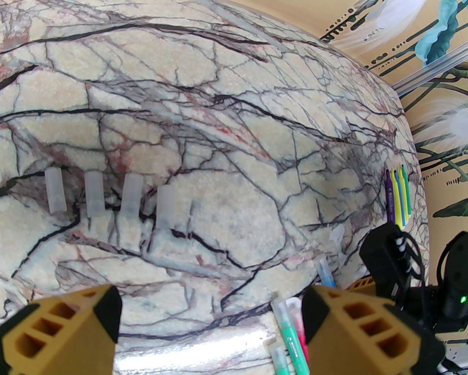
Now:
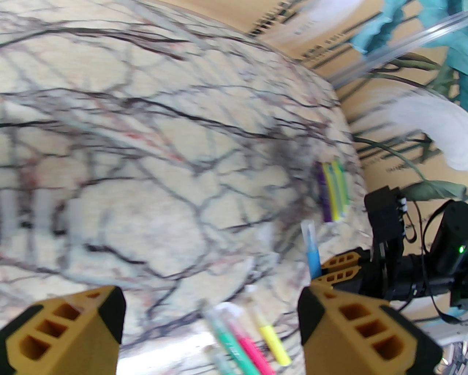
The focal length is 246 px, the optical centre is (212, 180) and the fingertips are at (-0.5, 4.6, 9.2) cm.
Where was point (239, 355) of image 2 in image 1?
[297, 351]
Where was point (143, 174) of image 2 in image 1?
[232, 168]
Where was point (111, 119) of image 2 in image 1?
[202, 113]
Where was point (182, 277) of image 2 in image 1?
[260, 269]
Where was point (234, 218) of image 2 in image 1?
[311, 217]
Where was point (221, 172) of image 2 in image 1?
[302, 171]
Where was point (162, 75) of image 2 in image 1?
[246, 75]
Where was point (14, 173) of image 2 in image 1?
[101, 156]
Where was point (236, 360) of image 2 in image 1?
[292, 356]
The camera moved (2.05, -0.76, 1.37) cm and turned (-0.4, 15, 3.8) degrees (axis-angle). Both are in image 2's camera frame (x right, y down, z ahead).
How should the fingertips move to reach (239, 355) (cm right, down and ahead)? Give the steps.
Match in image 1: (297, 351)
Lens distortion: too large to triangulate
Estimated depth ~ 21.4 cm
Right of the camera ~ 3.0 cm
Down from the camera ~ 19.3 cm
From the fingertips = (right, down, depth) - fingertips = (3.0, 19.3, 21.4) - (-0.5, 4.6, 9.2) = (3.5, 14.7, 12.2) cm
Between the fingers? no
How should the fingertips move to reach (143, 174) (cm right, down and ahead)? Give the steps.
Match in image 1: (232, 168)
Lens distortion: small, but the shift is too small to rely on once the turn is undone
Estimated depth ~ 22.5 cm
Right of the camera ~ -6.5 cm
Down from the camera ~ -0.5 cm
From the fingertips = (right, down, depth) - fingertips = (-6.5, -0.5, 22.5) - (-0.5, 4.6, 9.2) = (-6.0, -5.1, 13.3) cm
Between the fingers? no
